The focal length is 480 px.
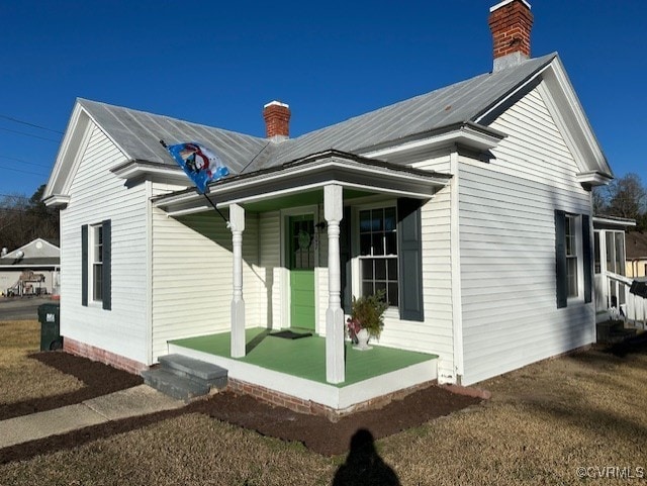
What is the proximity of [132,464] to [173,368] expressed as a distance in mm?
3299

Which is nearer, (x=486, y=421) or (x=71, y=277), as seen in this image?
(x=486, y=421)

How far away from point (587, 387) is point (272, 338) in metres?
4.94

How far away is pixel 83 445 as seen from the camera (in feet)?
16.9

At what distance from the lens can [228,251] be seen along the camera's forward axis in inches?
376

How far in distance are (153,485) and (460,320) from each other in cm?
426

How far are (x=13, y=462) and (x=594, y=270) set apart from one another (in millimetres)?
11592

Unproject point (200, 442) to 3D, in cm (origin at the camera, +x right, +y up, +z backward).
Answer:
(-129, -209, -506)

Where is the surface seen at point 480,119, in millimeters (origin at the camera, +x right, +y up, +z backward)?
(2286, 1793, -7023)

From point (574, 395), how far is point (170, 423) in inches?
206

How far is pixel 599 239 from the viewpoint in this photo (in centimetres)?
1212

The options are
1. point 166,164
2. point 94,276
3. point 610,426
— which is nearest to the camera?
point 610,426

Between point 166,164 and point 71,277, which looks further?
point 71,277

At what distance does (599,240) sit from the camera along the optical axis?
39.8ft

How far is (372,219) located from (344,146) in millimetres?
1690

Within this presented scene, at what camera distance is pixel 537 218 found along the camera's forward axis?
8.54 m

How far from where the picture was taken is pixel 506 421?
5371mm

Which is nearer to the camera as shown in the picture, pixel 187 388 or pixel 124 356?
pixel 187 388

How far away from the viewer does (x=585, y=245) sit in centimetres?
993

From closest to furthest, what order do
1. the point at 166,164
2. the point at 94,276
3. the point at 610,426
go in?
the point at 610,426
the point at 166,164
the point at 94,276

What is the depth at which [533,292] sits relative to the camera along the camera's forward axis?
8250 millimetres

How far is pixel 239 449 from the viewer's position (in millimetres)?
4805

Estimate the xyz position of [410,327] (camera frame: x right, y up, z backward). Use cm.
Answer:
(129, -125, -713)
